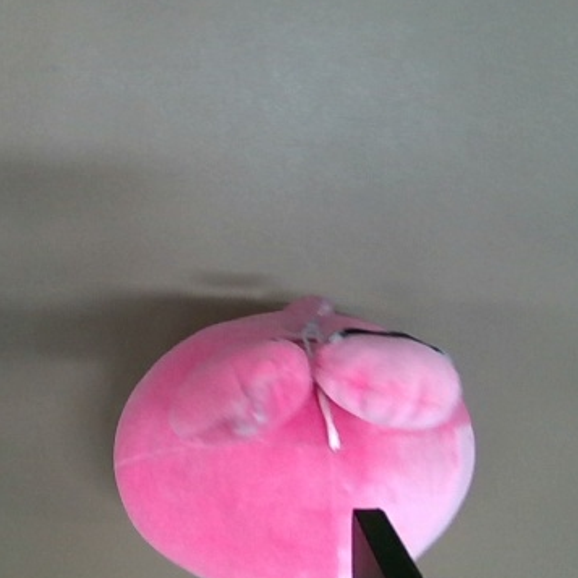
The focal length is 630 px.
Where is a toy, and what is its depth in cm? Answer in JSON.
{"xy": [287, 420], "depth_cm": 24.8}
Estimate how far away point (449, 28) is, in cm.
35.2
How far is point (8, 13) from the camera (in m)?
0.335
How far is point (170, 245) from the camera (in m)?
0.373
